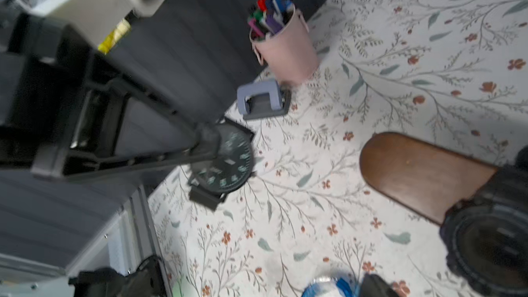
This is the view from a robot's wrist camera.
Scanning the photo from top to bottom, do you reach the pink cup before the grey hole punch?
yes

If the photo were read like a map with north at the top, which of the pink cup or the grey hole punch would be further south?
the grey hole punch

